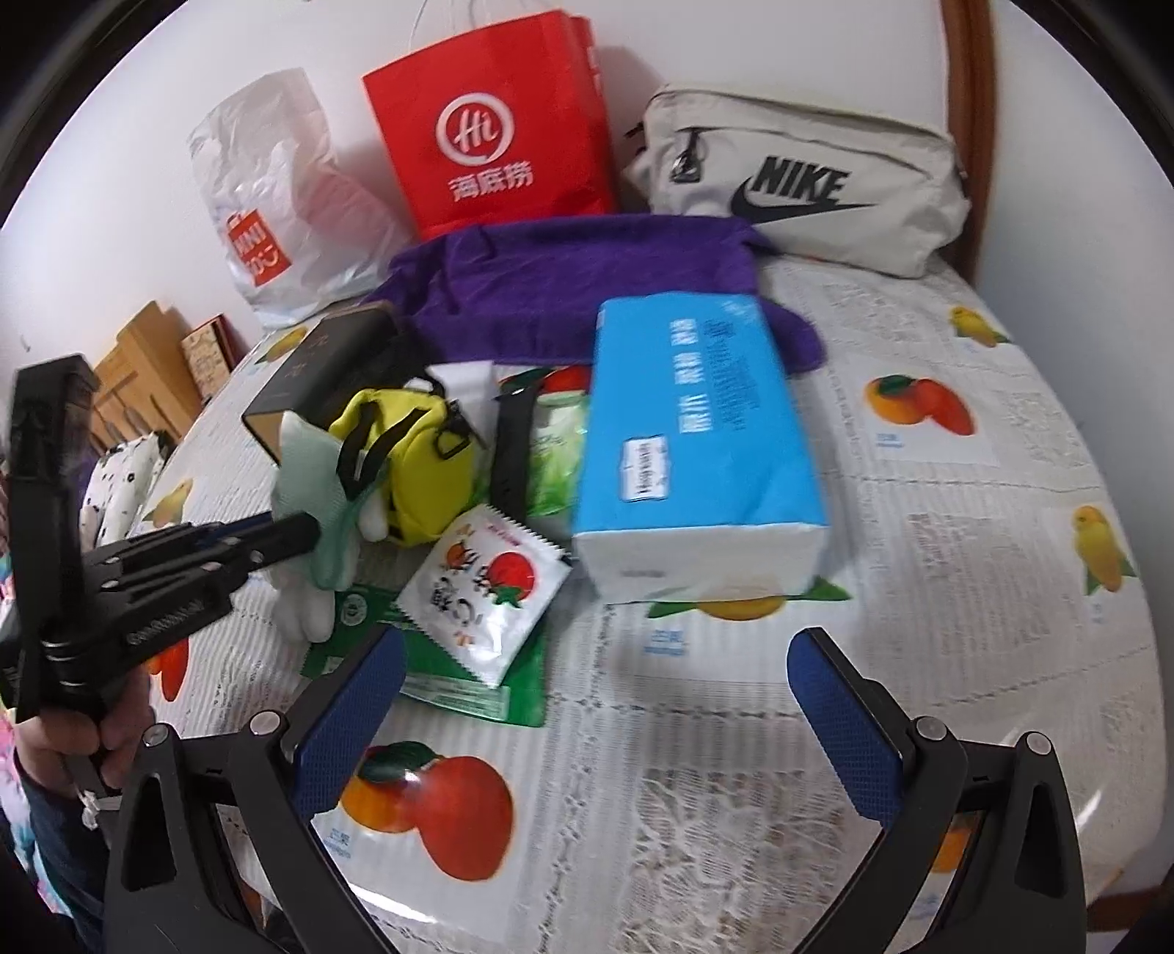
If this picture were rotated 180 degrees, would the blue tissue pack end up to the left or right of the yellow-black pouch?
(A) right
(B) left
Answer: B
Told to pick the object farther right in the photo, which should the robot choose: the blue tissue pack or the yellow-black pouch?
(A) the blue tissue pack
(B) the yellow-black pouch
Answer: A
